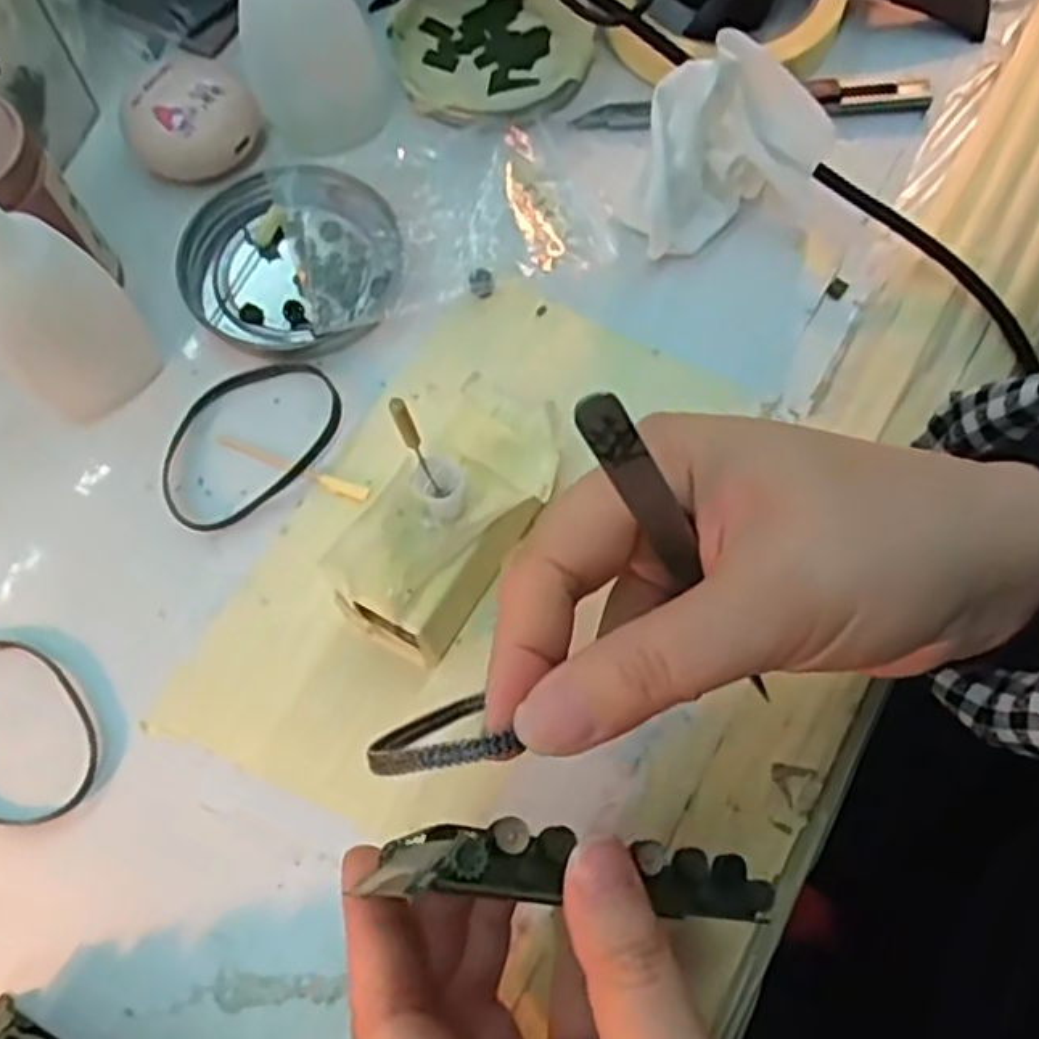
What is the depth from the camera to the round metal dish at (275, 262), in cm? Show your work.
Opposite edges: (175, 260), (404, 260)
Real size parallel to the image plane ≈ 8.4 cm
Size in pixels = 404 - 175 = 229 px
Focal length ≈ 910 px
Distance from the camera = focal length · real size / size in pixels = 910 · 8.4 / 229 = 33.4 cm
